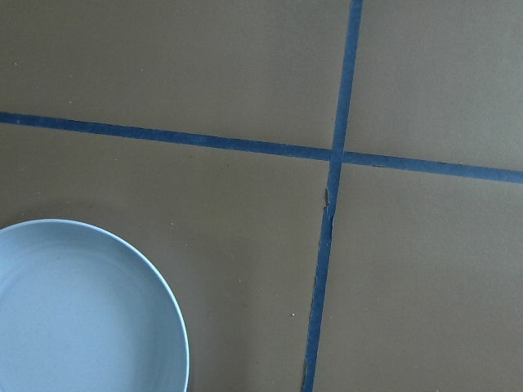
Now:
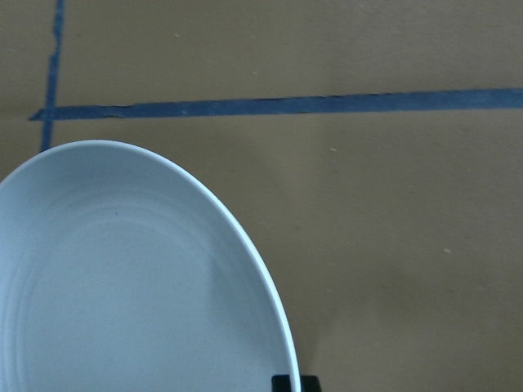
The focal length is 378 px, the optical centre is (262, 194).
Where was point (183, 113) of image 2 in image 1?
[15, 120]
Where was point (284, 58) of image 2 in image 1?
[89, 94]
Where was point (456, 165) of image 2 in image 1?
[183, 176]
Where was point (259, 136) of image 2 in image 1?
[69, 144]
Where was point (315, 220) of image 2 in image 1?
[101, 202]
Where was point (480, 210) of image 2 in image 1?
[193, 203]
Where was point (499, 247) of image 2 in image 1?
[200, 223]
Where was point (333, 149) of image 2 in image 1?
[115, 159]
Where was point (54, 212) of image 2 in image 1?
out of view
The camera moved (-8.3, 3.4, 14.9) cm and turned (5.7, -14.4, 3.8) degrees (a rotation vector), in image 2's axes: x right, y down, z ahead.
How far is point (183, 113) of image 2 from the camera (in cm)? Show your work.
In image 1: (15, 120)
Lens distortion: small
With the camera's turn undone = (15, 120) rotated by (-5.7, 14.4, -3.8) degrees = (133, 176)
Parallax in y = 176 - 113 = 63 px
Pixels from centre = 176 - 194 = -18 px
Depth = (focal length × move down - pixels from centre × move ahead) / parallax = (378 × 3.4 - (-18) × 14.9) / 63 = (1285.2 - (-268.2)) / 63 = 1553.4 / 63 = 24.7 cm
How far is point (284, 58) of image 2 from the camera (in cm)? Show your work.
In image 1: (89, 94)
Lens distortion: small
With the camera's turn undone = (89, 94) rotated by (-5.7, 14.4, -3.8) degrees = (192, 147)
Parallax in x = 192 - 284 = -92 px
Pixels from centre = 192 - 262 = -70 px
Depth = (focal length × move right - pixels from centre × move ahead) / parallax = (378 × (-8.3) - (-70) × 14.9) / (-92) = (-3137.4 - (-1043)) / (-92) = -2094.4 / (-92) = 22.8 cm
